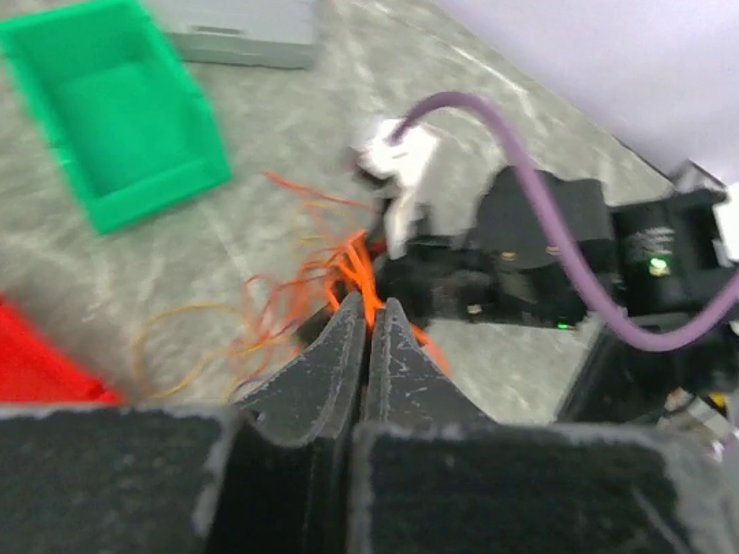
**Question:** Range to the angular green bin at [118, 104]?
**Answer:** It's 546 millimetres away.

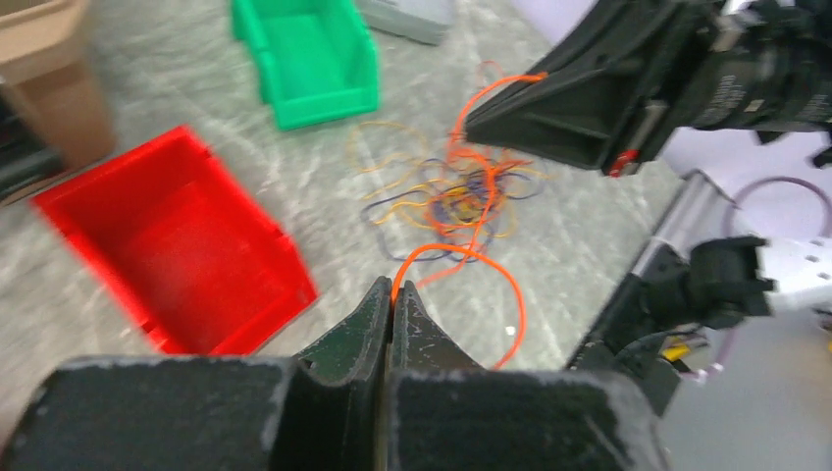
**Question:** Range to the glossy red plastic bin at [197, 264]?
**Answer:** It's 384 millimetres away.

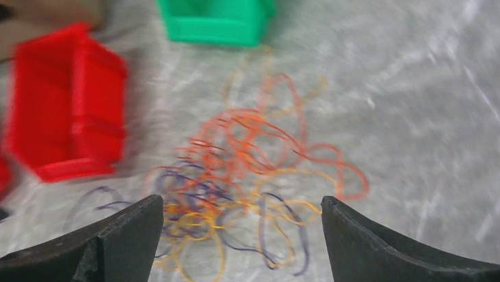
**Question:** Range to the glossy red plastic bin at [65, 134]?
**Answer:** It's 430 millimetres away.

